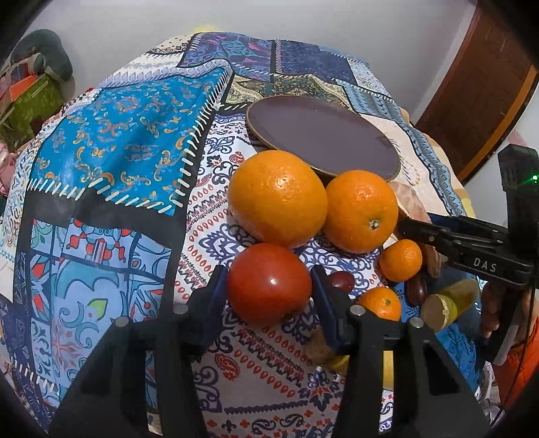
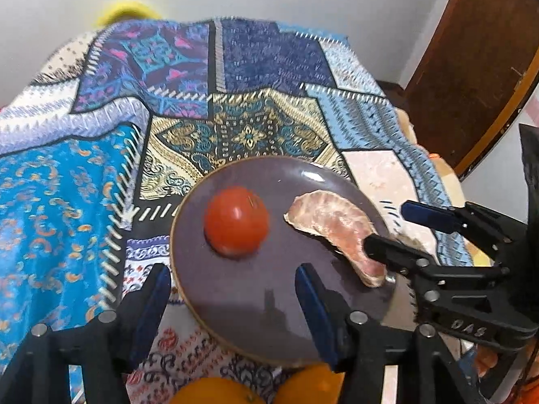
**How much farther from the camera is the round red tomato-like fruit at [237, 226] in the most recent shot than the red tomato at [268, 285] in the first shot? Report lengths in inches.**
3.1

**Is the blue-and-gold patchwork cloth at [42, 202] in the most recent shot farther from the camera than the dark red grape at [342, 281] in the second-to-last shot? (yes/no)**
yes

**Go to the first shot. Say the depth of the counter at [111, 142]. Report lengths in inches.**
5.9

